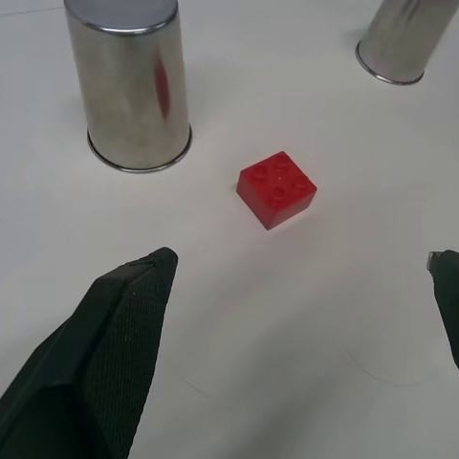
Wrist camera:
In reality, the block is 4 centimeters wide.
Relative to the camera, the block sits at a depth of 21 centimeters.
